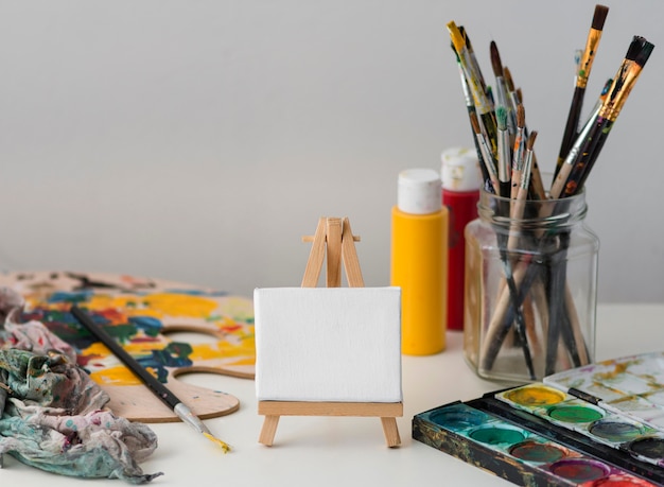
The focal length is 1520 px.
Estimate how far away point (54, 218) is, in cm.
156.7
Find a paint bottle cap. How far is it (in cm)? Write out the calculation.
Position in the image: (419, 191)
Edge pixels: (413, 169), (424, 213)
Span in pixels = √((424 − 413)² + (213 − 169)²) = 45 px
True span ≈ 3.5 cm
Depth = focal length × true span ÷ span in pixels = 1520 × 3.5 ÷ 45 = 118.2 cm
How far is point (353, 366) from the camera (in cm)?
100.9
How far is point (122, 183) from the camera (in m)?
1.55
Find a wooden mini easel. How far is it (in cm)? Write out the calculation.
Position in the image: (311, 277)
Edge pixels: (332, 218), (332, 415)
Span in pixels = 415 − 218 = 197 px
True span ≈ 13.3 cm
Depth = focal length × true span ÷ span in pixels = 1520 × 13.3 ÷ 197 = 102.6 cm
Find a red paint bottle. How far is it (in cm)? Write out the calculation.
Position in the image: (459, 218)
Edge pixels: (455, 328), (461, 148)
Span in pixels = √((461 − 455)² + (328 − 148)²) = 180 px
True span ≈ 14.5 cm
Depth = focal length × true span ÷ span in pixels = 1520 × 14.5 ÷ 180 = 122.4 cm
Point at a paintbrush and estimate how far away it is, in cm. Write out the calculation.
Position in the image: (581, 83)
Edge pixels: (554, 174), (603, 6)
Span in pixels = √((603 − 554)² + (174 − 6)²) = 175 px
True span ≈ 12.4 cm
Depth = focal length × true span ÷ span in pixels = 1520 × 12.4 ÷ 175 = 107.7 cm
